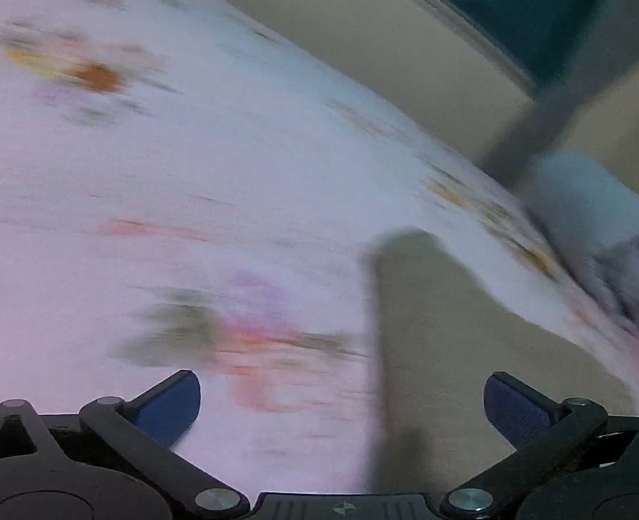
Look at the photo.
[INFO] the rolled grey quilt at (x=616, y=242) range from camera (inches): 34.7
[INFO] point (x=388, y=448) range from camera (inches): 7.8
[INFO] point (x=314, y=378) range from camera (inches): 8.3
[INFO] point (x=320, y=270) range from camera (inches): 11.6
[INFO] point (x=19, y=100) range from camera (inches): 9.3
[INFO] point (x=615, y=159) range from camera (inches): 67.5
